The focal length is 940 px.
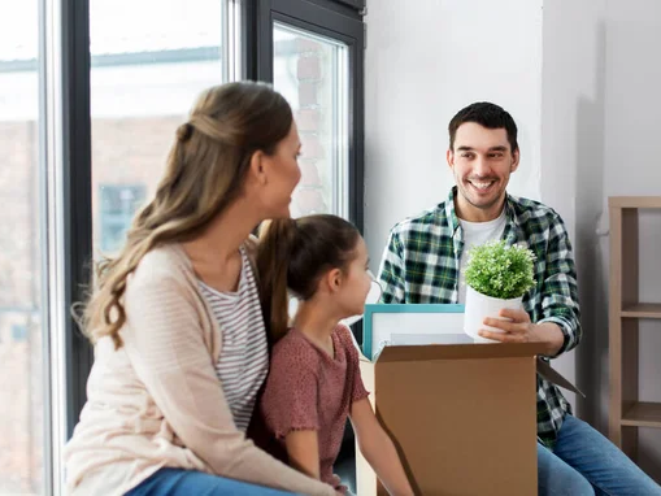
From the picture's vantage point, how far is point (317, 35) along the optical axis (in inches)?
115

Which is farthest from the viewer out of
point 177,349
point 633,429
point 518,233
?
point 633,429

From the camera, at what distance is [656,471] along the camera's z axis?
3031 millimetres

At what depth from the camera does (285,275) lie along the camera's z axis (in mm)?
1579

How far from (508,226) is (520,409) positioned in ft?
2.49

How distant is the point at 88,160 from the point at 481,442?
962 mm

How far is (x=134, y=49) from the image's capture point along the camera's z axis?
214 cm

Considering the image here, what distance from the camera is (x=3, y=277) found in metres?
1.84

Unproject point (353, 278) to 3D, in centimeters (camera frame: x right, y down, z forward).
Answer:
(4, 5, 160)

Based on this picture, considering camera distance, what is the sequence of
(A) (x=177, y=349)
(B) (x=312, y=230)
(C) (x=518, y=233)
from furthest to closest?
(C) (x=518, y=233), (B) (x=312, y=230), (A) (x=177, y=349)

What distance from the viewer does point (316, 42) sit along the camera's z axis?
118 inches

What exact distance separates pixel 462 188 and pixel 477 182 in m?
0.05

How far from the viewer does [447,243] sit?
240 cm

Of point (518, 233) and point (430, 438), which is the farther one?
point (518, 233)

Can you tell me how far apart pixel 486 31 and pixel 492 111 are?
68 cm

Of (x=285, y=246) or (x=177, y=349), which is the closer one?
(x=177, y=349)

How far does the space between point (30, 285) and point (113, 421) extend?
0.61m

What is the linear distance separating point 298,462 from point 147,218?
453mm

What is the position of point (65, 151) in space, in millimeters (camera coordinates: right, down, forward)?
(-531, -194, 1891)

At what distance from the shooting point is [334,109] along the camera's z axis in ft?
10.3

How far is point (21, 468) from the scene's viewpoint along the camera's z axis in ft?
6.32

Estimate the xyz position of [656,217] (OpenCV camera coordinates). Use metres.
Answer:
(1.04, -0.10, 2.97)

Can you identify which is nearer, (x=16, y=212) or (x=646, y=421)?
(x=16, y=212)
